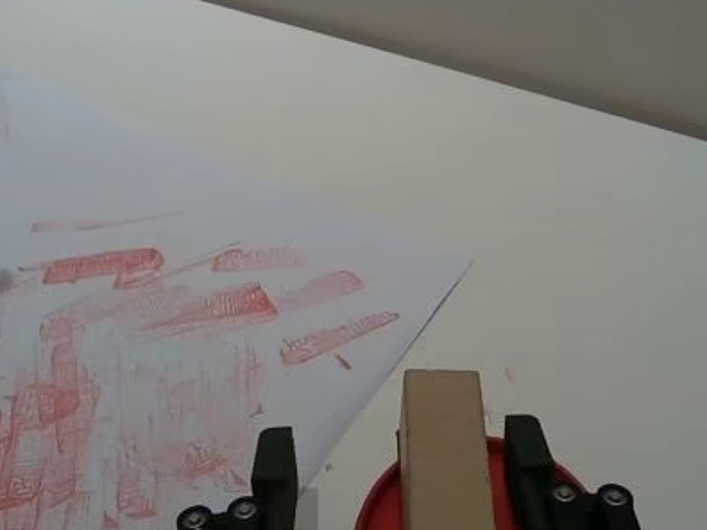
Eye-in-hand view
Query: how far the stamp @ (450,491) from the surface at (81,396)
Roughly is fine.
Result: ~13 centimetres
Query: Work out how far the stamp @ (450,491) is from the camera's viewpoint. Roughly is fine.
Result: The depth is 15 centimetres.
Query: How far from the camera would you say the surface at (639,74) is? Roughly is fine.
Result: It's roughly 31 centimetres from the lens.
